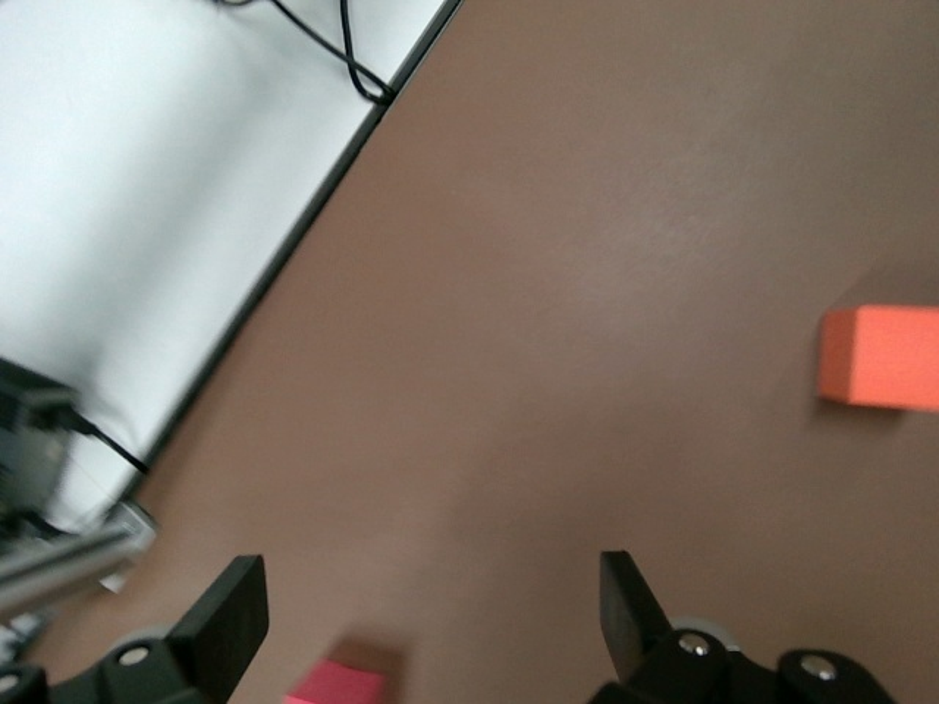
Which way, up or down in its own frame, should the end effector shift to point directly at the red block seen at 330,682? Move the gripper down.
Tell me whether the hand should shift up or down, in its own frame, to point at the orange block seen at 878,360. It's up in the gripper's frame.
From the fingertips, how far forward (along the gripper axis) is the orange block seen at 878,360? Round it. Estimated 0.20 m.
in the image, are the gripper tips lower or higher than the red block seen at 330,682 The gripper tips are higher in the image.
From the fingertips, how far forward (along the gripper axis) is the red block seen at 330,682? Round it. Estimated 0.29 m.
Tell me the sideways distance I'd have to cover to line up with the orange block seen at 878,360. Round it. 0.27 m to the right, approximately.
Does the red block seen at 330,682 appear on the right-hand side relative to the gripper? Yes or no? No
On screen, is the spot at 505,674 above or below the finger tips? The spot at 505,674 appears below the finger tips in the photo.
